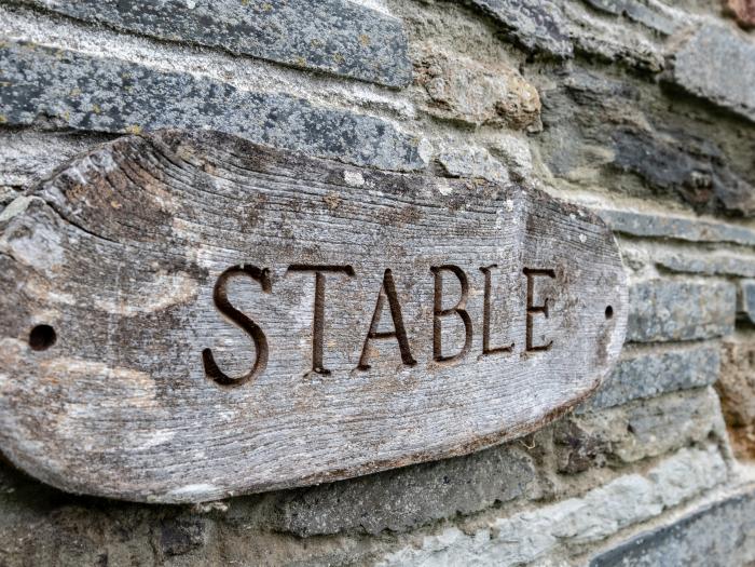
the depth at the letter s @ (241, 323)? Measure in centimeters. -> Somewhere near 48.3 cm.
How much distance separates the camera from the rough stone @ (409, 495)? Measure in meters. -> Maybe 0.595 m.
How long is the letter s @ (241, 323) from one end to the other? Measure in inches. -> Around 2.4 in long.
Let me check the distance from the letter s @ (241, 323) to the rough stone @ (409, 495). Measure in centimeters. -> 18.3 cm or so.
